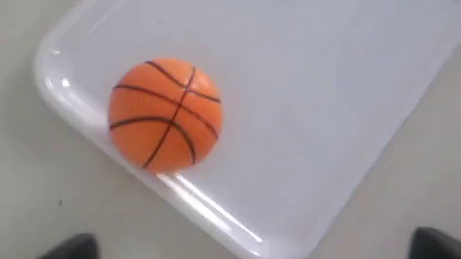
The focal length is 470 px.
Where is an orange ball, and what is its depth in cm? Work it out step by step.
Position in the image: (165, 115)
Endpoints: (165, 58), (165, 173)
Span in the image = 173 - 58 = 115 px
Real span ≈ 6.1 cm
Depth = focal length · real span / span in the image = 470 · 6.1 / 115 = 24.9 cm
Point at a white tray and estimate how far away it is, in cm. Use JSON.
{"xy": [353, 65], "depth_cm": 30.7}
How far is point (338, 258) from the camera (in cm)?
28.6
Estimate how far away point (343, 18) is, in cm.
31.2
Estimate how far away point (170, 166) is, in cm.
25.0
